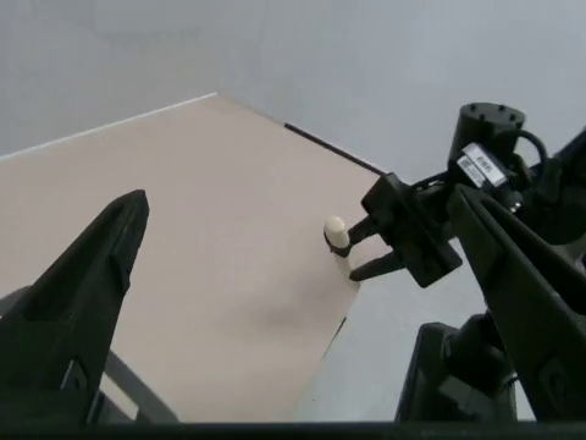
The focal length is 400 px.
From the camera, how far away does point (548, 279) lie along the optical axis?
9.4cm

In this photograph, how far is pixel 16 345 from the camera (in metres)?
0.070

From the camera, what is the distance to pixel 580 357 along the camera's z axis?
7.8 centimetres

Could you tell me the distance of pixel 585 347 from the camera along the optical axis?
0.250 feet

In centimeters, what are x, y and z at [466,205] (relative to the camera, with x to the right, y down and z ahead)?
(5.2, -0.4, 12.3)

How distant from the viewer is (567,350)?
0.081 metres

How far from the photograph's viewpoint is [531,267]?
0.310ft

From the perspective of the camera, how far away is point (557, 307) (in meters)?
0.084

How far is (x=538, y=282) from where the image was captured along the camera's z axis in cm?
9.0

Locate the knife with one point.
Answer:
(336, 230)

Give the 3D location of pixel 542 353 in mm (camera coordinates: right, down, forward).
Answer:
(54, 29, 89)
